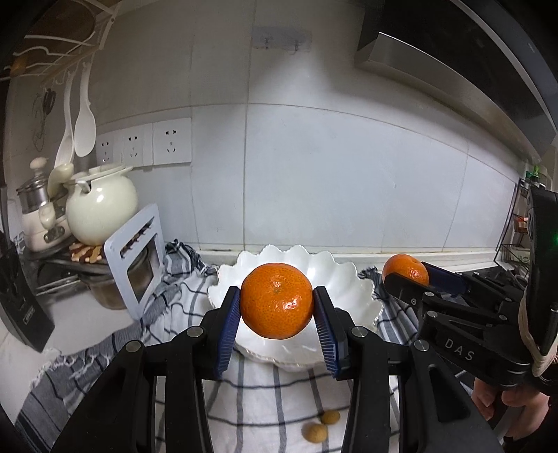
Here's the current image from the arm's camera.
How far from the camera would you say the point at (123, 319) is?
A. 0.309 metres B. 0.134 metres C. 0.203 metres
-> A.
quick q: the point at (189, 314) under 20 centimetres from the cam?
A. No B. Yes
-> A.
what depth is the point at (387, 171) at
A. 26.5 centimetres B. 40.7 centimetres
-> B.
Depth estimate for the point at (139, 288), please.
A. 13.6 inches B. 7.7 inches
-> A.
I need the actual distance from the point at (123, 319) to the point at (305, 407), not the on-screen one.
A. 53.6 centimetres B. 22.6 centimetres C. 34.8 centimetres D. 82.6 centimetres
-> C.
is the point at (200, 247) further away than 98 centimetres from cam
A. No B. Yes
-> A.
